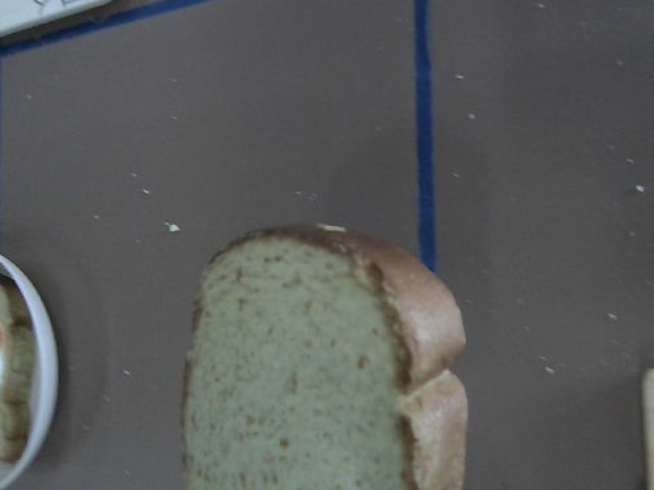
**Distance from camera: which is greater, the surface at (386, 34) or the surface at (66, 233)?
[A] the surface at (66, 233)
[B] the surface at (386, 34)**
[A]

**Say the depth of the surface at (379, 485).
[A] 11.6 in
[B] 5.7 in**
[B]

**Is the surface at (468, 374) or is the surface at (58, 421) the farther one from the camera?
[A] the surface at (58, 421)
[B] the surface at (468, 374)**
[A]

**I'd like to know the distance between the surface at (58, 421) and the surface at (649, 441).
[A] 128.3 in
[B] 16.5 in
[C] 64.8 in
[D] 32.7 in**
[B]

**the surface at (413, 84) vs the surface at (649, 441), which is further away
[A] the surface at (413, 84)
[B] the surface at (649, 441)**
[A]

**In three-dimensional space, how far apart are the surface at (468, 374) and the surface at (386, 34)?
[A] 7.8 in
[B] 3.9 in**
[A]

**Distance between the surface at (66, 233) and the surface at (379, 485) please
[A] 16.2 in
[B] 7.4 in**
[A]

